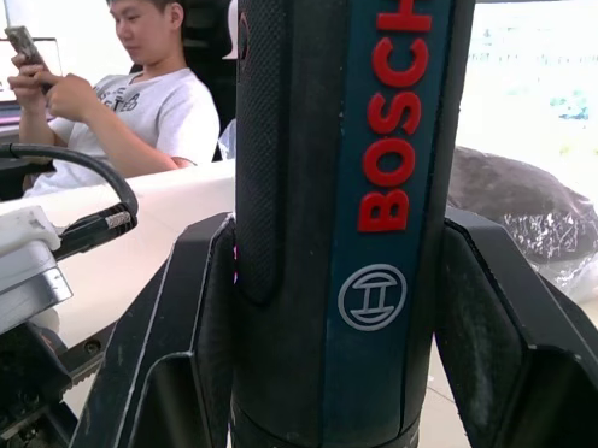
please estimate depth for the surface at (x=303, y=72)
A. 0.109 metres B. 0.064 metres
B
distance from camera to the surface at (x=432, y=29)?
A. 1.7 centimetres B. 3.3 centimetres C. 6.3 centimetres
C
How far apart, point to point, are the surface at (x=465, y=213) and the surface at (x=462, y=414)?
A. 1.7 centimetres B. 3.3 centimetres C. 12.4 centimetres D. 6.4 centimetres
B
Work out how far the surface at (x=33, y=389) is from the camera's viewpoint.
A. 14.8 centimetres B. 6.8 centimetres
A
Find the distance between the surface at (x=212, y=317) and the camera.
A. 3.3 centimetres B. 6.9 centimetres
B
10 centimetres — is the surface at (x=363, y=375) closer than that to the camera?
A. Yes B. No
A
